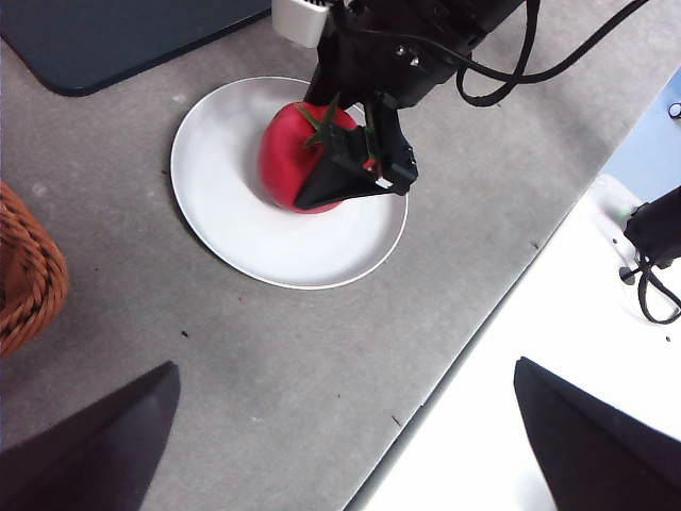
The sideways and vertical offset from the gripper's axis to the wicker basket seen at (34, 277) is 159 mm to the left and 25 mm down.
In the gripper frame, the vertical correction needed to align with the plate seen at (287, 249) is 52 mm down.
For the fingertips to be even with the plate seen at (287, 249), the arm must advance 239 mm.
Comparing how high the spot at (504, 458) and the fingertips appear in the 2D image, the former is lower.
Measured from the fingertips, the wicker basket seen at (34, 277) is 201 mm away.
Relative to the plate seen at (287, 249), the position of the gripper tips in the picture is lower.
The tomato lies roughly 229 mm from the fingertips.
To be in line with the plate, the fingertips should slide 47 mm to the left.
